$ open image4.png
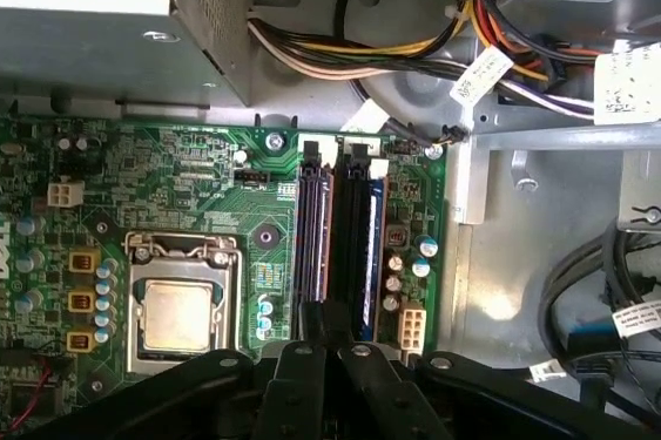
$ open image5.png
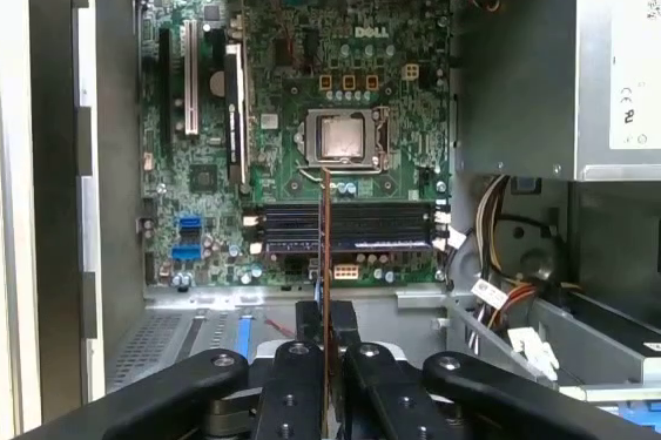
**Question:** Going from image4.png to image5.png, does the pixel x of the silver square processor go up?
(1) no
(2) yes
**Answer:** (2) yes

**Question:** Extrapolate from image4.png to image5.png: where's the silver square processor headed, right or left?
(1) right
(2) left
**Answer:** (1) right

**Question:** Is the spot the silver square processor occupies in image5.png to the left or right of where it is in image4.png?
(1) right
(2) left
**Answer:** (1) right

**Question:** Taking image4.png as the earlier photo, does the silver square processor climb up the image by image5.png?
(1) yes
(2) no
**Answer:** (1) yes

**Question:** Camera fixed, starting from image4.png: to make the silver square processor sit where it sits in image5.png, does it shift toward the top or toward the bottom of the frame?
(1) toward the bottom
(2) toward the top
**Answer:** (2) toward the top

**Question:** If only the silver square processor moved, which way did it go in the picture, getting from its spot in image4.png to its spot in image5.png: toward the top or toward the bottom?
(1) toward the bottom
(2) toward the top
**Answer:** (2) toward the top

